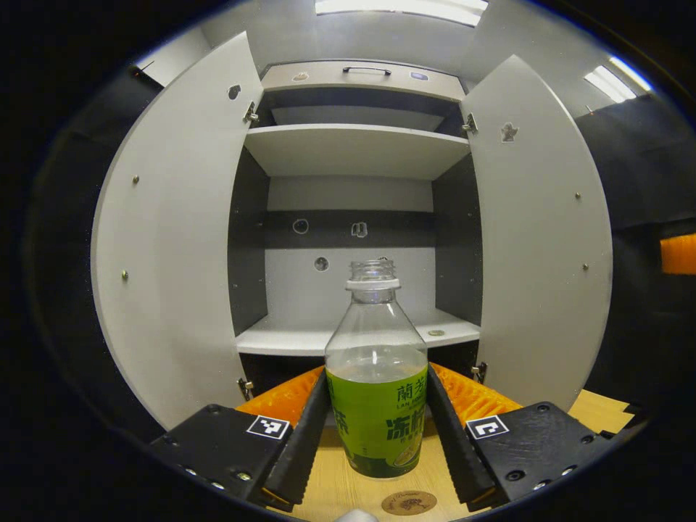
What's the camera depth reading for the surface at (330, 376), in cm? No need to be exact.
12
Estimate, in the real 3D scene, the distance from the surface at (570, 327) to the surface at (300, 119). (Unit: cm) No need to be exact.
75
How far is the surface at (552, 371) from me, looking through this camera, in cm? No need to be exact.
18
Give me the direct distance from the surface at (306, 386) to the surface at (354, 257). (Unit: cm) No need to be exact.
50
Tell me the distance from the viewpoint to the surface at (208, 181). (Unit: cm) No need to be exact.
27
